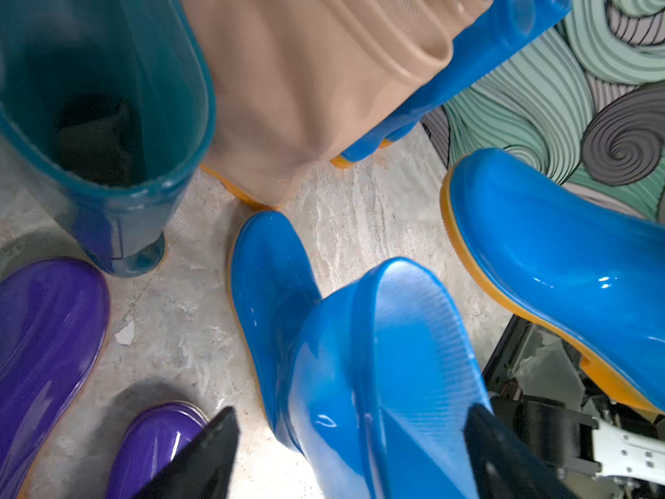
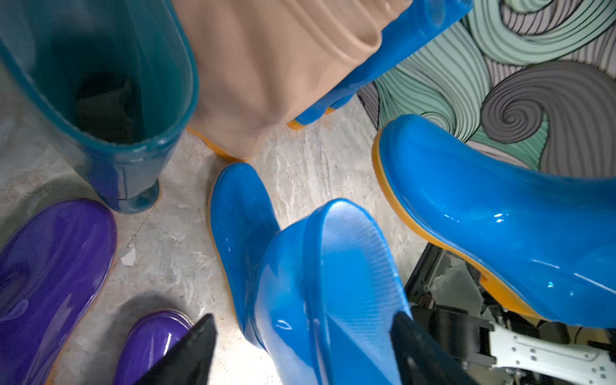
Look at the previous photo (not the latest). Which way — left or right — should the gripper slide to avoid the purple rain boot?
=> right
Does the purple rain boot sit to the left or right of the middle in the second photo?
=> left
